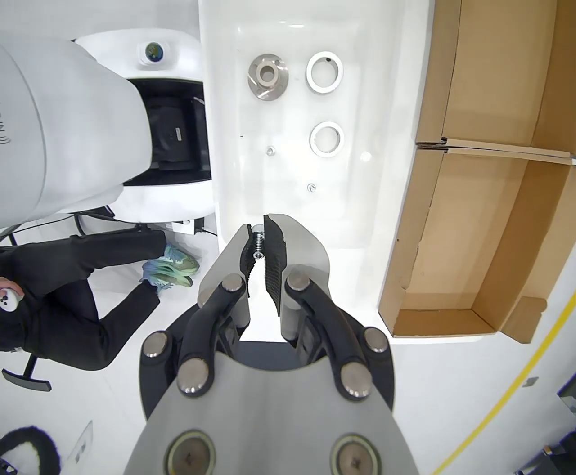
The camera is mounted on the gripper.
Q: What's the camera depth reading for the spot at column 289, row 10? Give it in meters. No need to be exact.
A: 0.26
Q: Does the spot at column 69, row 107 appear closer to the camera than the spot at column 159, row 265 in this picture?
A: Yes.
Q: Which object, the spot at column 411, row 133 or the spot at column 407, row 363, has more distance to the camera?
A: spot at column 407, row 363
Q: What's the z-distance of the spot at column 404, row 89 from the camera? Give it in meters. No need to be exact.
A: 0.29
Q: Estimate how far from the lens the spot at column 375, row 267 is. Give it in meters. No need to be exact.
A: 0.40
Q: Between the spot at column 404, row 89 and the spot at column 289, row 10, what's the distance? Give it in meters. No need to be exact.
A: 0.19
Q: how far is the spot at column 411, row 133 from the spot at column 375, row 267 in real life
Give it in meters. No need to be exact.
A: 0.23
